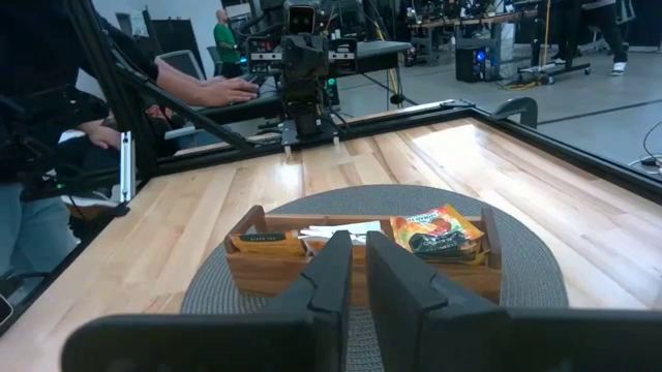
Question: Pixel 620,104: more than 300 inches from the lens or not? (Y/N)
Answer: N

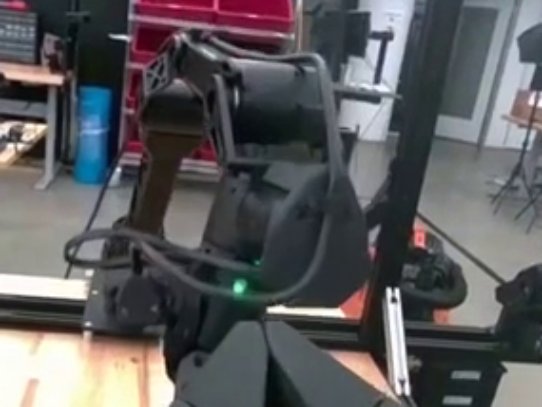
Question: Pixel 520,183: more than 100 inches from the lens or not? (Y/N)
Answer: Y

